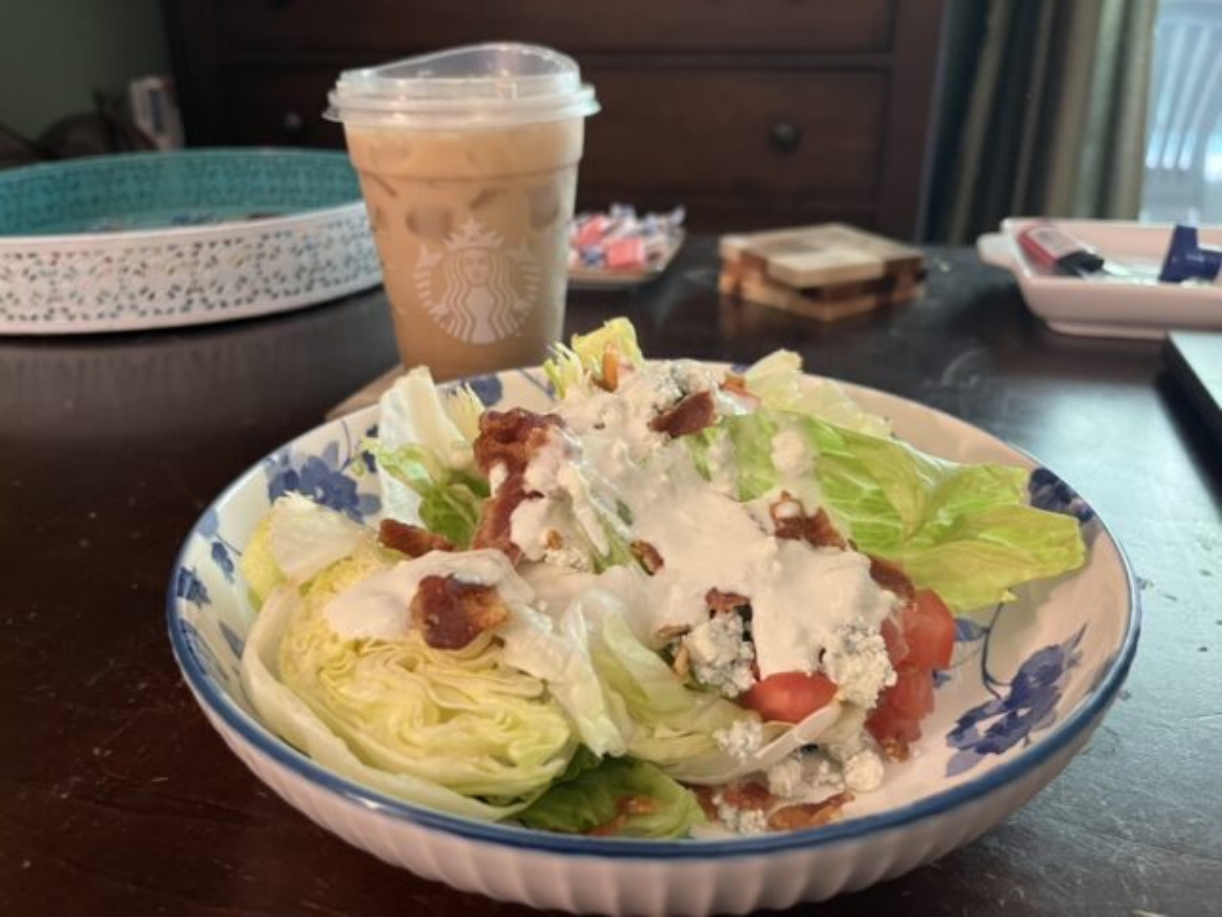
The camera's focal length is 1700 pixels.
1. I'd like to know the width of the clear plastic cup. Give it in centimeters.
8 centimetres
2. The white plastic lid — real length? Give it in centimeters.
10 centimetres
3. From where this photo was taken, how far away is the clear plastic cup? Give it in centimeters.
63 centimetres
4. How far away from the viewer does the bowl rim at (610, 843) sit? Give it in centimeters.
36 centimetres
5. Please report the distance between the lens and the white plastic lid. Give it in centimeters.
61 centimetres
